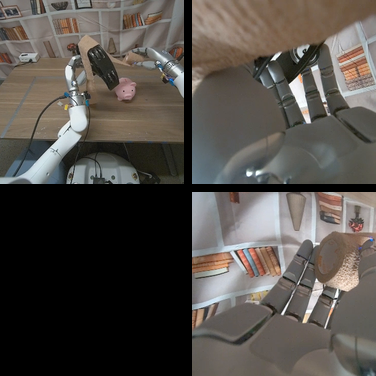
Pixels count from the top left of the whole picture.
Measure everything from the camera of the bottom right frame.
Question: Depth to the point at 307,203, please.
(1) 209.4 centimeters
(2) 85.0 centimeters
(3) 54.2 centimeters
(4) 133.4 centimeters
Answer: 3

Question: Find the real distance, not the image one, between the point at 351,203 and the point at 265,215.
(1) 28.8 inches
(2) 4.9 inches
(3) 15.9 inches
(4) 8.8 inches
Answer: 3

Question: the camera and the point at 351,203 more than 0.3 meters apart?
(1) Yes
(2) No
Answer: 1

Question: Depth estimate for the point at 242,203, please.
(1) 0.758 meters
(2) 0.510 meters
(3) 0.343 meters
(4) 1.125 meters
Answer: 2

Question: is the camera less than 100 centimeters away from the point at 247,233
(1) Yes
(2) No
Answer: 1

